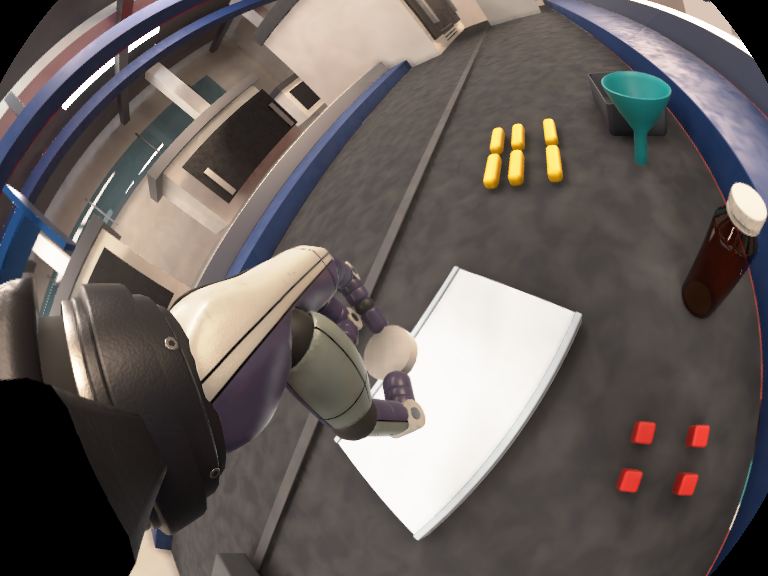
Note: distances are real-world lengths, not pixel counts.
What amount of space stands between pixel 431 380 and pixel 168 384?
0.813 feet

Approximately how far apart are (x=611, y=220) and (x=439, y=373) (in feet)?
0.878

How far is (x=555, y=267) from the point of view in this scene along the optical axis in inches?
9.59

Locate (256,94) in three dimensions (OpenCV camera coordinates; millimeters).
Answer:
(-1296, -1966, 1934)

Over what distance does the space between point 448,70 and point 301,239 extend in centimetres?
95.9

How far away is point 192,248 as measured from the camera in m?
3.953

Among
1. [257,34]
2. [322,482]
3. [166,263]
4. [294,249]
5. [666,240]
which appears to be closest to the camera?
[294,249]

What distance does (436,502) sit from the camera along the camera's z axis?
7.09 inches

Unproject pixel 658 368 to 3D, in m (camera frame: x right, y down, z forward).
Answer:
(0.239, 0.070, 0.130)

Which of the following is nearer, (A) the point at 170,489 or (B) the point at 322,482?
(A) the point at 170,489

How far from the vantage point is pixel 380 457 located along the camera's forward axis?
238 mm

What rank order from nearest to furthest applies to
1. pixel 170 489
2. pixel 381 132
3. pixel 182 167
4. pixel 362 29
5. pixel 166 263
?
pixel 170 489, pixel 381 132, pixel 362 29, pixel 182 167, pixel 166 263

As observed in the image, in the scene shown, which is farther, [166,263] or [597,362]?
[166,263]

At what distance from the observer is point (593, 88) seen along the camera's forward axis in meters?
0.255

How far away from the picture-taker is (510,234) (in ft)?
0.987

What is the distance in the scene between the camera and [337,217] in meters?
0.622

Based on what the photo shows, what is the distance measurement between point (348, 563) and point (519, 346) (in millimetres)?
326

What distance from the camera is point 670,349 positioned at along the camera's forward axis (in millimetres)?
127

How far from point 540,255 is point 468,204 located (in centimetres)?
15.1

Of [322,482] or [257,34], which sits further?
[257,34]

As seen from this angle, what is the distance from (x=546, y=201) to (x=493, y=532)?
0.379m

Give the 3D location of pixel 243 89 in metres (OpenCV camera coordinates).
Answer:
(-1.478, -2.088, 1.921)

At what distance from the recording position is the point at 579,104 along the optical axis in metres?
0.318
